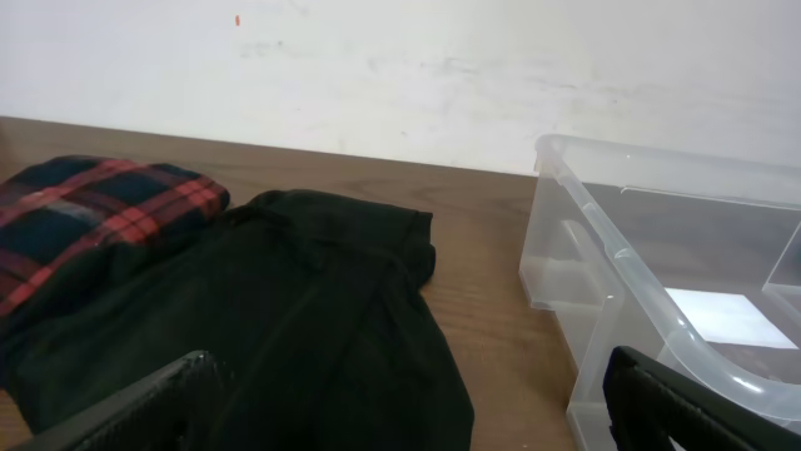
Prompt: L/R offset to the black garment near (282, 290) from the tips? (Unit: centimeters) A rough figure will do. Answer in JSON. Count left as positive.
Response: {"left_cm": 8}

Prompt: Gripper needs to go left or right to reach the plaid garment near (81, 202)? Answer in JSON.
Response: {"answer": "left"}

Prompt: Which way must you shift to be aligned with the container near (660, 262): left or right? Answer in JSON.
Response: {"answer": "right"}

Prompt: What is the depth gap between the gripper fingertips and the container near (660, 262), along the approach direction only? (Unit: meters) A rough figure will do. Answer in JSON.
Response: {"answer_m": 0.29}

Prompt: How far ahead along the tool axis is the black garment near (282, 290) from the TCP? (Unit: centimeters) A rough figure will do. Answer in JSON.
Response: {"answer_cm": 16}

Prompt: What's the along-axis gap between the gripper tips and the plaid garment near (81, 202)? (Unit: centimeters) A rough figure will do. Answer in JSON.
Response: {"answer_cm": 22}

